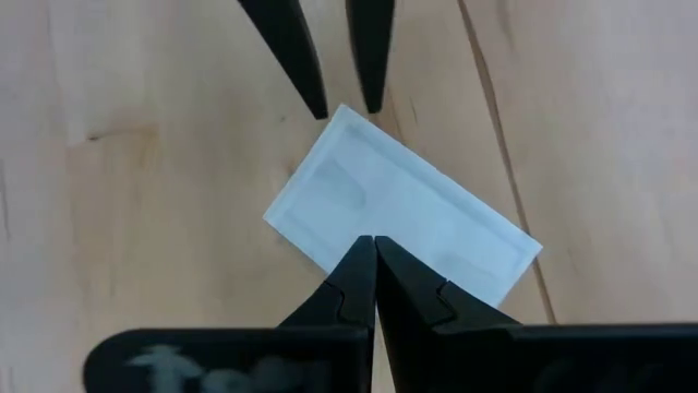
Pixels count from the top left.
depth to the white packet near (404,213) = 13 cm.
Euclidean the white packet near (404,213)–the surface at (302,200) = 4 cm.
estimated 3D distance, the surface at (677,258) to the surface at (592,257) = 3 cm.
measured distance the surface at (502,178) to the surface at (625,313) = 6 cm.
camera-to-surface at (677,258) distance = 12 cm.
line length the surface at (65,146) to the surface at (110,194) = 3 cm.
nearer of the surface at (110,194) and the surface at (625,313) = The surface at (625,313).
